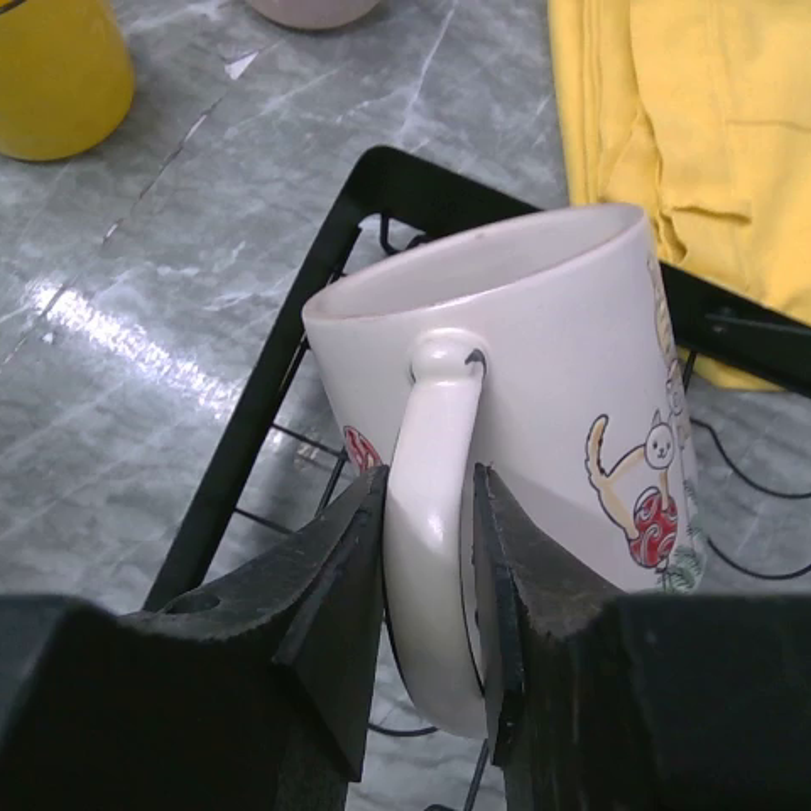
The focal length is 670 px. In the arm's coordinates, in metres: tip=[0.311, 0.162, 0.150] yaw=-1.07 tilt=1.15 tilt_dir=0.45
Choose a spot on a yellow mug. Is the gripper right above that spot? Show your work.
Yellow mug: at (32, 75)
Spot straight below the gripper: (430, 484)
Offset right in the image ≈ -0.152 m
Offset up in the image ≈ 0.169 m
Image right, in the arm's axes = (cos(yaw), sin(yaw)) = (cos(-1.07), sin(-1.07)) = (0.480, -0.877)
Image up, in the arm's axes = (-sin(yaw), cos(yaw)) = (0.877, 0.480)
Move = offset right × image right + offset up × image up = -0.152 × (0.480, -0.877) + 0.169 × (0.877, 0.480) = (0.075, 0.214) m
New position = tip + move = (0.311, 0.162) + (0.075, 0.214) = (0.386, 0.376) m
Length of the move = √(0.075² + 0.214²) = 0.227 m
Lined up (within 0.02 m)? 0.227 ≥ 0.02, so no
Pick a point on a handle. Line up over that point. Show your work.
Handle: at (424, 592)
Spot straight below the gripper: (430, 484)
Offset right in the image ≈ -0.001 m
Offset up in the image ≈ -0.023 m
Image right, in the arm's axes = (cos(yaw), sin(yaw)) = (cos(-1.07), sin(-1.07)) = (0.480, -0.877)
Image up, in the arm's axes = (-sin(yaw), cos(yaw)) = (0.877, 0.480)
Move = offset right × image right + offset up × image up = -0.001 × (0.480, -0.877) + (-0.023) × (0.877, 0.480) = (-0.021, -0.010) m
New position = tip + move = (0.311, 0.162) + (-0.021, -0.010) = (0.290, 0.152) m
Length of the move = √((-0.021)² + (-0.010)²) = 0.023 m
Already lined up (within 0.02 m)? 0.023 ≥ 0.02, so no
